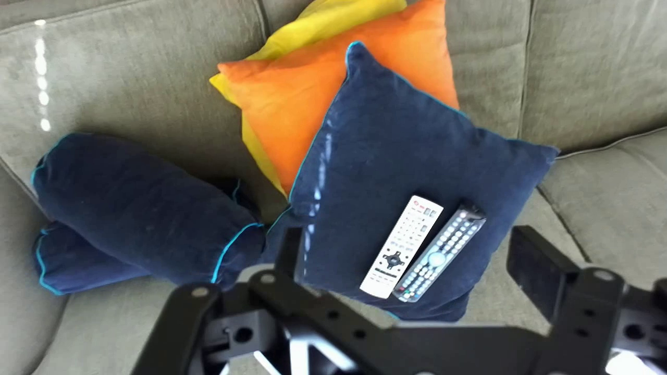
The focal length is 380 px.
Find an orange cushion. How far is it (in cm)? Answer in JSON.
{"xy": [283, 89], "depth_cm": 63.9}
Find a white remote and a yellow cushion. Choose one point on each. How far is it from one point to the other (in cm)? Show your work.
White remote: at (422, 211), depth ~ 57.5 cm
Yellow cushion: at (330, 16), depth ~ 68.0 cm
Offset in the image plane ~ 37.0 cm
Depth offset = 68.0 - 57.5 = 10.5 cm
Distance = sqrt(offset in the image plane**2 + depth offset**2) = sqrt(37.0**2 + 10.5**2) = 38.5 cm
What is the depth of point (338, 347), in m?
0.081
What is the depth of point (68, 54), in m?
0.673
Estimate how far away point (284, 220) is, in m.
0.647
